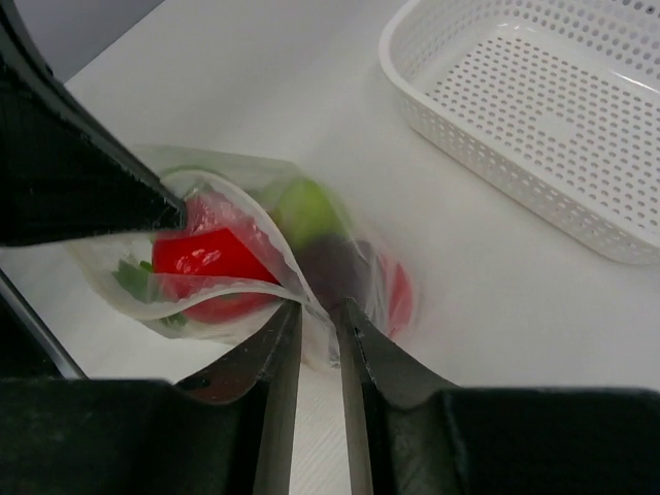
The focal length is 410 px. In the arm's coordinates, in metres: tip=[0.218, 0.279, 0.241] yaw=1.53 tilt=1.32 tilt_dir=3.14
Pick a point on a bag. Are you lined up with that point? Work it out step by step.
Bag: at (161, 284)
Spot straight below the gripper: (355, 386)
Offset right in the image: about -0.085 m
Offset up in the image: about 0.025 m
Image right, in the arm's axes = (cos(yaw), sin(yaw)) = (cos(1.53), sin(1.53)) = (0.041, 0.999)
Image up, in the arm's axes = (-sin(yaw), cos(yaw)) = (-0.999, 0.041)
Move = offset right * image right + offset up * image up = -0.085 * (0.041, 0.999) + 0.025 * (-0.999, 0.041) = (-0.028, -0.084) m
New position = tip + move = (0.218, 0.279) + (-0.028, -0.084) = (0.190, 0.195) m
Distance to move = sqrt((-0.028)^2 + (-0.084)^2) = 0.089 m
Lined up (within 0.02 m)? 0.089 >= 0.02, so no
